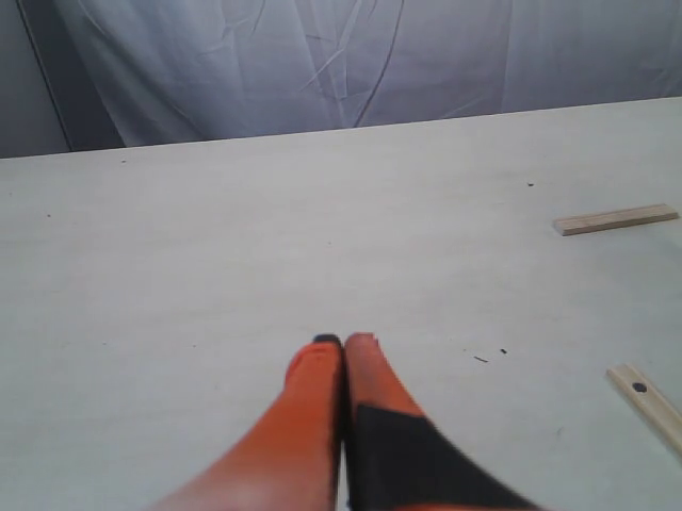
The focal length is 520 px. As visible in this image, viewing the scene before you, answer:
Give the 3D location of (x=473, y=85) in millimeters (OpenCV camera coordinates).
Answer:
(208, -228, 818)

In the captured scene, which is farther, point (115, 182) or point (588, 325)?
point (115, 182)

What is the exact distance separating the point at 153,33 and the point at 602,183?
0.63 m

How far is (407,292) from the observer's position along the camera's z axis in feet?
1.34

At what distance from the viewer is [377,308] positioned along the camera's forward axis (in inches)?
15.49

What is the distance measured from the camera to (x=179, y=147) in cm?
65.6

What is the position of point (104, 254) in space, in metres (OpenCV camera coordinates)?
(-0.208, 0.020, 0.468)

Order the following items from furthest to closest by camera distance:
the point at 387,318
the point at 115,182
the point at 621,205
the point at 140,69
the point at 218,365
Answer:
the point at 140,69 > the point at 115,182 > the point at 621,205 > the point at 387,318 > the point at 218,365

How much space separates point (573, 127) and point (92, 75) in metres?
0.73

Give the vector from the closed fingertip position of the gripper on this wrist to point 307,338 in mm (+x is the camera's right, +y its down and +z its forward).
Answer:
(-24, 43, 251)

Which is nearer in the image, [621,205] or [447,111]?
[621,205]

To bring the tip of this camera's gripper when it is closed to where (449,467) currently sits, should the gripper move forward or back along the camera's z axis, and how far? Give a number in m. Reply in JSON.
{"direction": "back", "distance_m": 0.051}

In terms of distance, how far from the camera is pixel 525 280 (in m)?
0.41

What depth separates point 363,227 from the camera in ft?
1.60

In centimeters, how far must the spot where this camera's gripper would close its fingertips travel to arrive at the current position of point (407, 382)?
22.7

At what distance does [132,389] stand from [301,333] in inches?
4.50

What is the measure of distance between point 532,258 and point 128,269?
13.33 inches

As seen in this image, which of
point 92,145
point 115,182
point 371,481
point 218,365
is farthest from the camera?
point 92,145

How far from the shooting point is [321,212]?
1.683 ft

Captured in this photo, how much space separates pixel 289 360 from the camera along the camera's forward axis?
35.4cm

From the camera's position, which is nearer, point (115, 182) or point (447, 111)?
point (115, 182)

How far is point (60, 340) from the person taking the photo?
0.38 meters

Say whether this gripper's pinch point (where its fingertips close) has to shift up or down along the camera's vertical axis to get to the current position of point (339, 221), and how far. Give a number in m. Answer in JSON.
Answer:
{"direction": "up", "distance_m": 0.042}

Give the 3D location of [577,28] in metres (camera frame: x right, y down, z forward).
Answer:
(0.351, -0.302, 0.784)

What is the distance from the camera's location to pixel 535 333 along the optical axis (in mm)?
365

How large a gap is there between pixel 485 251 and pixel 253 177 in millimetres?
270

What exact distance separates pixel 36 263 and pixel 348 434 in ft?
1.47
